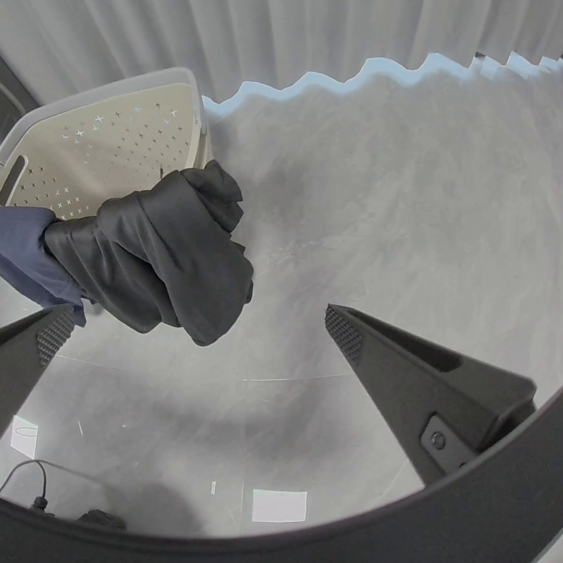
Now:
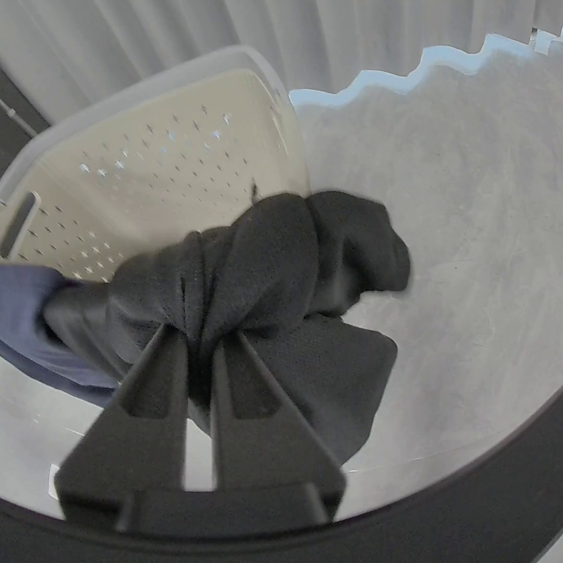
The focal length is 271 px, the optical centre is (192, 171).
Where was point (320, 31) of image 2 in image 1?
[271, 36]
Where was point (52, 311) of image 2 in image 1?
[50, 235]
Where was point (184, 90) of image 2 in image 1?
[143, 91]
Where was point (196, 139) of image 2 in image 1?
[150, 125]
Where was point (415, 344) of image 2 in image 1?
[302, 291]
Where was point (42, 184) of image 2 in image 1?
[30, 149]
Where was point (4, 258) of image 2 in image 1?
[3, 205]
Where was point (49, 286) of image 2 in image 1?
[47, 220]
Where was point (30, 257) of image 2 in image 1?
[21, 206]
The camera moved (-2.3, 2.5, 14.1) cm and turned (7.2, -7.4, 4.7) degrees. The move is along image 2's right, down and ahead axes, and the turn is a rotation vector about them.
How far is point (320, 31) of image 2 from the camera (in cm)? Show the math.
Match in image 1: (271, 36)
Lens distortion: too large to triangulate
Depth by eye ≈ 56.2 cm
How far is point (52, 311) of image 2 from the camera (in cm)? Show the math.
Match in image 1: (50, 235)
Lens distortion: too large to triangulate
Depth by eye ≈ 17.7 cm
